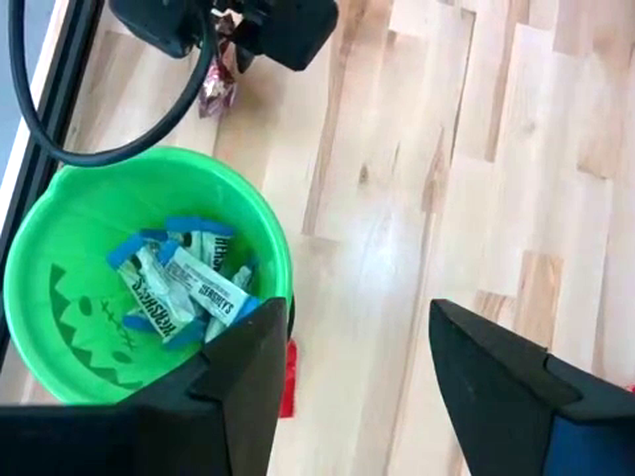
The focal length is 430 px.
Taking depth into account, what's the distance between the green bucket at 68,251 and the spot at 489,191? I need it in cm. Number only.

36.8

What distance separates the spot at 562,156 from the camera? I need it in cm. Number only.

43.4

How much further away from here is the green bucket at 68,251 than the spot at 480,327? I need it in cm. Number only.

20.2

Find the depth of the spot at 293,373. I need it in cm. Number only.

38.5

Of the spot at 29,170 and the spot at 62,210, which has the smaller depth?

spot at 62,210

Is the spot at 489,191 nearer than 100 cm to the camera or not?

yes

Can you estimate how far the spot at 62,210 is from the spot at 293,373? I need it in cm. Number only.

22.8

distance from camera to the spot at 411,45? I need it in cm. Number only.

43.2

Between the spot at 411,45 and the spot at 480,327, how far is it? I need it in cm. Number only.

41.0

